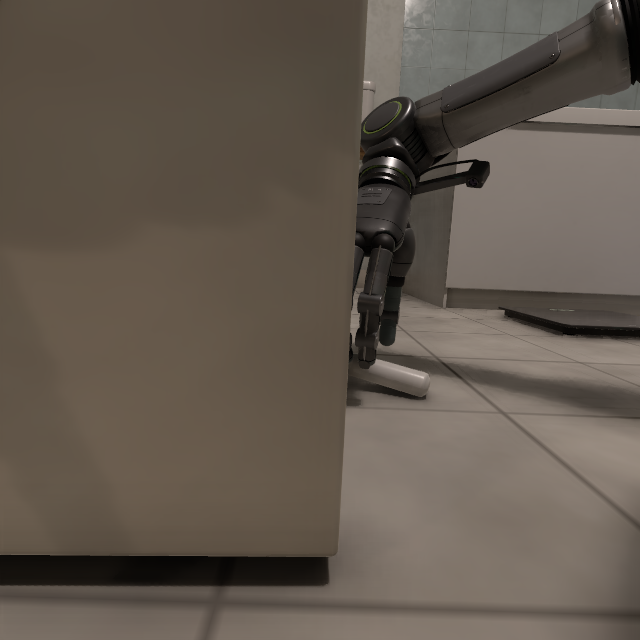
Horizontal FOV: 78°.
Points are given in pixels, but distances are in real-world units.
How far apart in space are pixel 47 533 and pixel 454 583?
0.158m

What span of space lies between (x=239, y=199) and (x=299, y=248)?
2.5cm

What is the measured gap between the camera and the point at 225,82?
0.125 metres

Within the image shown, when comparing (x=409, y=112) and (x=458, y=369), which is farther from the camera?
(x=458, y=369)

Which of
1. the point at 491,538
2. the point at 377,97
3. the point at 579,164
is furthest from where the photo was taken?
the point at 377,97

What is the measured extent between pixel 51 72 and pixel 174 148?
4.2cm

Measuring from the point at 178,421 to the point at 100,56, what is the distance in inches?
4.76

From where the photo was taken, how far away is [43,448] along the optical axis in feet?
0.463

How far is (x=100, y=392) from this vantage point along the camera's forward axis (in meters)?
0.139

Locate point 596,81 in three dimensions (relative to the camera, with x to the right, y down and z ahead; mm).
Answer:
(238, -205, 339)

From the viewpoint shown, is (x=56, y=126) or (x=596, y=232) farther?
(x=596, y=232)

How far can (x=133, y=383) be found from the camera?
0.455 feet

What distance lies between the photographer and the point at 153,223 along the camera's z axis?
0.428ft

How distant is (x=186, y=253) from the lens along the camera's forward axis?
0.133 meters

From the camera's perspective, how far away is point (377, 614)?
0.144 meters

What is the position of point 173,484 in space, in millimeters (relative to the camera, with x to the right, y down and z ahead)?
(-54, 61, 145)

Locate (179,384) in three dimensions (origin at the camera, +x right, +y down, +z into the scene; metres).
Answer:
(-0.050, 0.023, 0.139)

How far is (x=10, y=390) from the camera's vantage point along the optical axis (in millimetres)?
137

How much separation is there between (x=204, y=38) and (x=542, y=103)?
14.31 inches

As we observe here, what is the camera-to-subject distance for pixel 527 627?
0.463ft

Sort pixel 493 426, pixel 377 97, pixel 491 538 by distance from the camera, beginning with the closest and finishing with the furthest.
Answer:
pixel 491 538 → pixel 493 426 → pixel 377 97

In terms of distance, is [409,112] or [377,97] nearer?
[409,112]

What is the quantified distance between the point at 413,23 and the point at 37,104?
1990 mm
